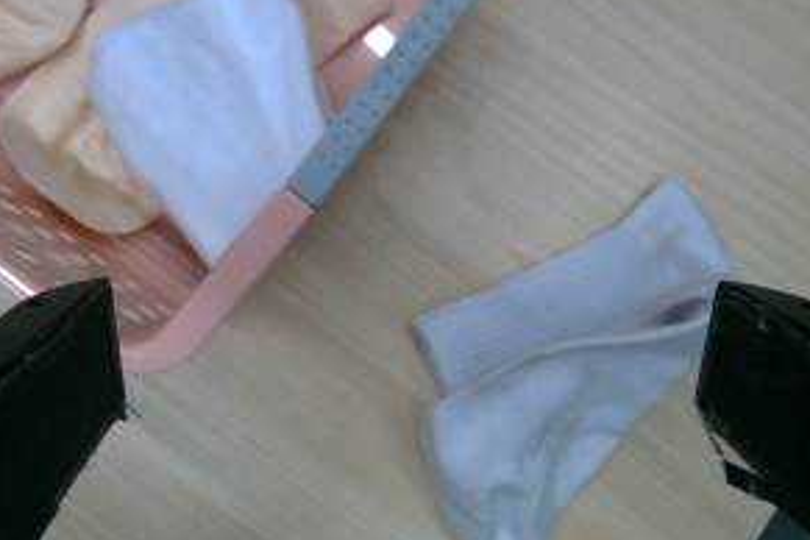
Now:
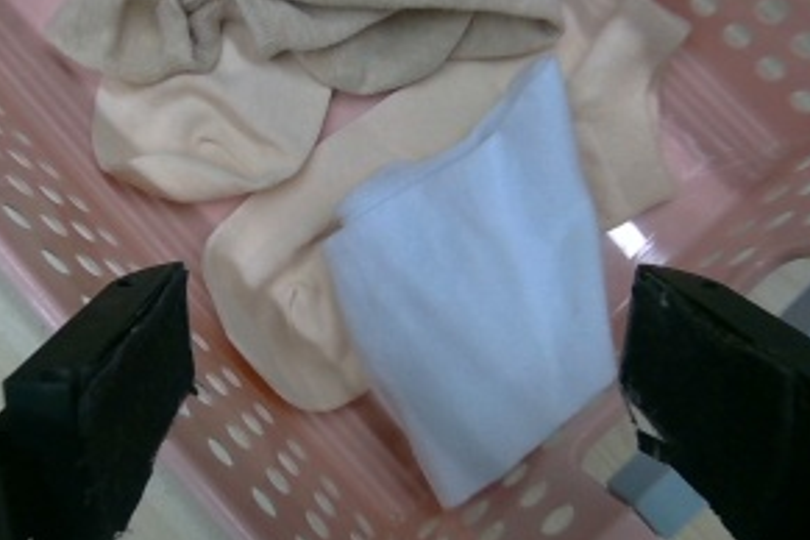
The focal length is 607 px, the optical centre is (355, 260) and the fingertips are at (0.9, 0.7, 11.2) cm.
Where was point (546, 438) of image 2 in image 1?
[276, 189]
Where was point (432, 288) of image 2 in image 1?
[169, 94]
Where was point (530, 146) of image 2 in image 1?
out of view
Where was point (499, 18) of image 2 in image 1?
out of view
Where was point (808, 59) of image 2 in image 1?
out of view
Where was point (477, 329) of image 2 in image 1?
[213, 122]
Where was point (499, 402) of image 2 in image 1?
[239, 172]
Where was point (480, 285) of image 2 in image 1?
[213, 88]
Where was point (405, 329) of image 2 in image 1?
[154, 132]
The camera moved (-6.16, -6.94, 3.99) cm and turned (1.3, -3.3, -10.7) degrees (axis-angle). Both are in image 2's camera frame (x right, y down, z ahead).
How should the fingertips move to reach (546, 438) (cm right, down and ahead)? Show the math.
Match in image 1: (276, 189)
Lens distortion: small
Without the rotation = (276, 189) rotated by (-1.3, 3.3, 10.7) degrees = (324, 193)
Disparity in y = 193 - 438 = -245 px
Pixels from centre = 193 - 260 = -67 px
Depth = (focal length * move down - pixels from centre * move ahead) / disparity = (607 * (-6.94) - (-67) * 3.99) / (-245) = (-4212.58 - (-267.33)) / (-245) = -3945.25 / (-245) = 16.1 cm
Right of the camera = (x - centre x) * depth / focal length = (546 - 355) * 16.1 / 607 = 5.1 cm
Down from the camera = (y - centre y) * depth / focal length = (438 - 260) * 16.1 / 607 = 4.7 cm
Offset = (right, down, depth) - fingertips = (5.1, 4.7, 16.1) - (0.9, 0.7, 11.2) = (4.2, 4.0, 4.9) cm
If I closed now, would that point be between the fingertips? no
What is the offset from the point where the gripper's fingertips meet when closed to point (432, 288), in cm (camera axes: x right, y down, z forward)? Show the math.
Match in image 1: (169, 94)
Lens distortion: small
Without the rotation = (169, 94) rotated by (-1.3, 3.3, 10.7) degrees = (239, 83)
Disparity in y = 83 - 288 = -205 px
Pixels from centre = 83 - 260 = -177 px
Depth = (focal length * move down - pixels from centre * move ahead) / disparity = (607 * (-6.94) - (-177) * 3.99) / (-205) = (-4212.58 - (-706.23)) / (-205) = -3506.35 / (-205) = 17.1 cm
Right of the camera = (x - centre x) * depth / focal length = (432 - 355) * 17.1 / 607 = 2.2 cm
Down from the camera = (y - centre y) * depth / focal length = (288 - 260) * 17.1 / 607 = 0.8 cm
Offset = (right, down, depth) - fingertips = (2.2, 0.8, 17.1) - (0.9, 0.7, 11.2) = (1.3, 0.1, 5.9) cm
If I closed now, would that point be between the fingertips? no
